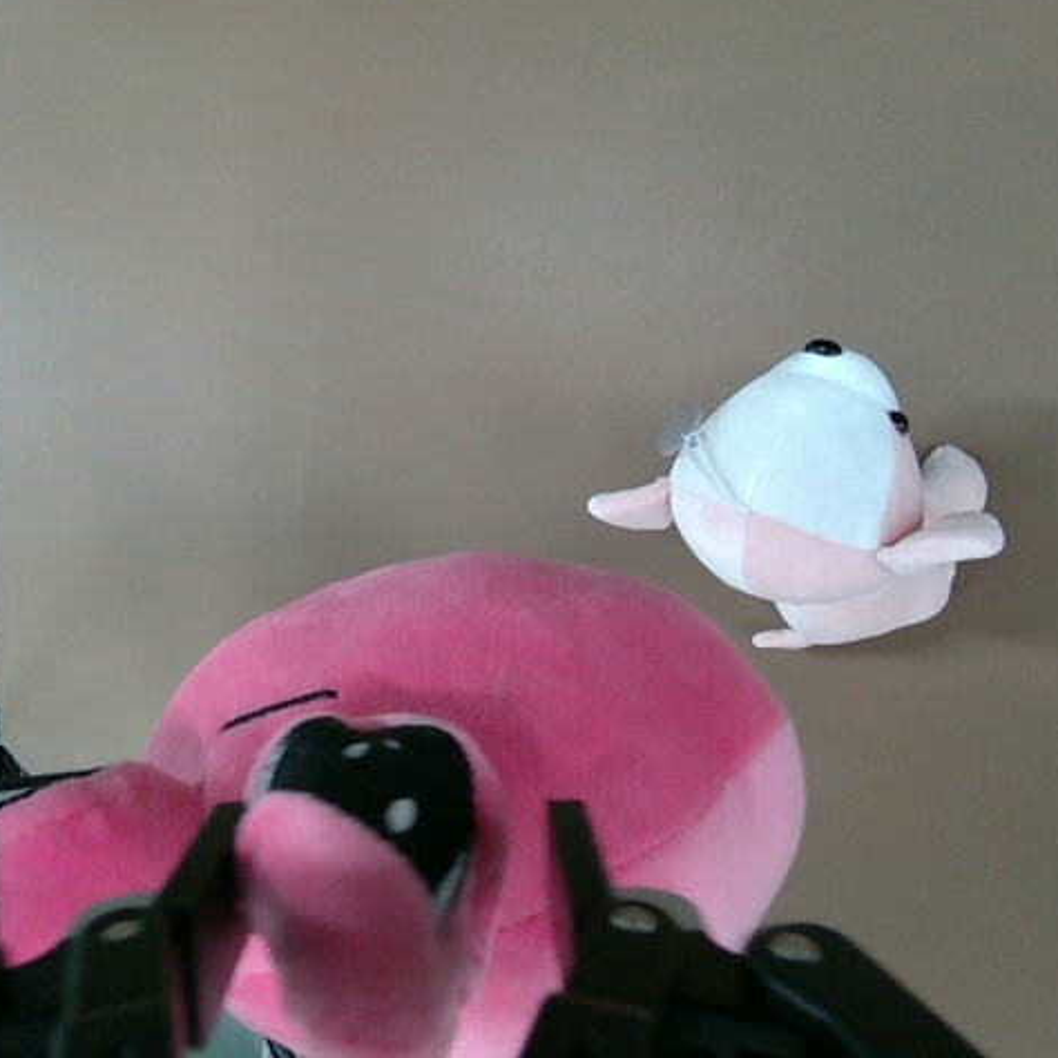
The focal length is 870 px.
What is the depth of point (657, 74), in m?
0.533
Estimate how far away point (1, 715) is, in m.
1.382
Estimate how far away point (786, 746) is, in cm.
19.1
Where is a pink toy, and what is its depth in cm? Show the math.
Pixel: (802, 498)
Edges: (735, 587), (902, 413)
Size in pixels = √((902 - 735)² + (587 - 413)²) = 241 px
True size ≈ 9.8 cm
Depth = focal length × true size / size in pixels = 870 × 9.8 / 241 = 35.4 cm
